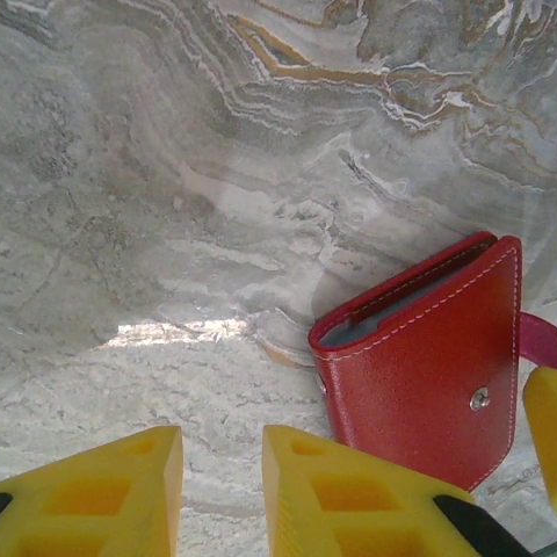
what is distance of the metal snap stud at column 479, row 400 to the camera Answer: The depth is 0.156 m.
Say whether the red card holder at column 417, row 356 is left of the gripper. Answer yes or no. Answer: No
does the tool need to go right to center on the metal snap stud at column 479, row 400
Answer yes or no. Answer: Yes
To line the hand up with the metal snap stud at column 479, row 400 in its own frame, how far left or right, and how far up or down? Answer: It's 0.090 m to the right and 0.034 m down in the gripper's frame.
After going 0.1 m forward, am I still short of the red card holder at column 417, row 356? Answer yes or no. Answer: No
